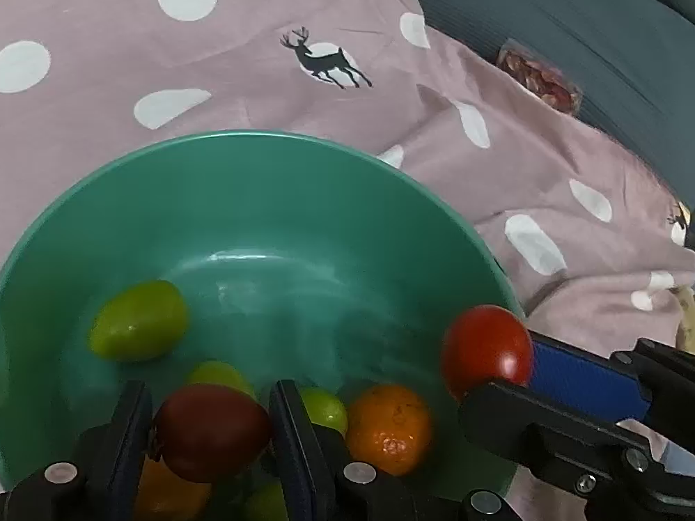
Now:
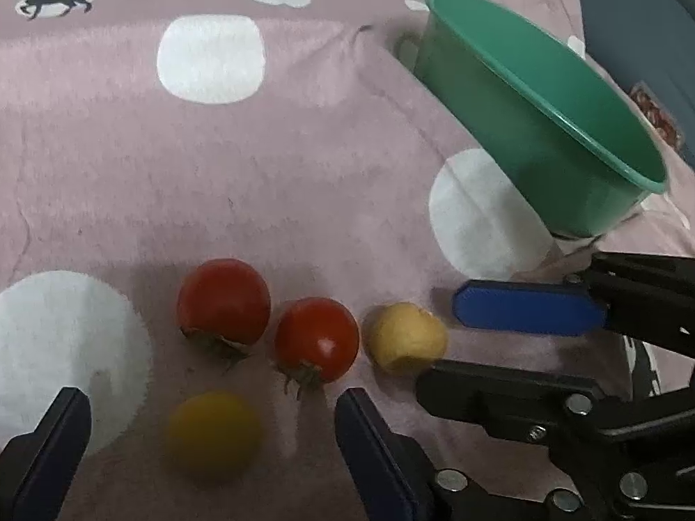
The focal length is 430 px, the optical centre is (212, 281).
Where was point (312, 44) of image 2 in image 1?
out of view
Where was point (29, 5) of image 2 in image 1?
out of view
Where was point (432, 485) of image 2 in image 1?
on the gripper
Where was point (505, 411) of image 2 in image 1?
on the gripper
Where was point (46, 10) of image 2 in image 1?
out of view
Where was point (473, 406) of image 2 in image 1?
on the gripper
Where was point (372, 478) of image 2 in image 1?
on the gripper
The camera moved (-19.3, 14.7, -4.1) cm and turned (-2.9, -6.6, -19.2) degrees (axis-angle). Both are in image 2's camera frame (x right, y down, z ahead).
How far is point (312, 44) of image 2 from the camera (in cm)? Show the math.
Same point in image 1: out of view, so can't triangulate
Depth by eye ~ 24.1 cm
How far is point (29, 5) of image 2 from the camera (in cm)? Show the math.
Same point in image 1: out of view, so can't triangulate
Depth by eye ~ 27.8 cm
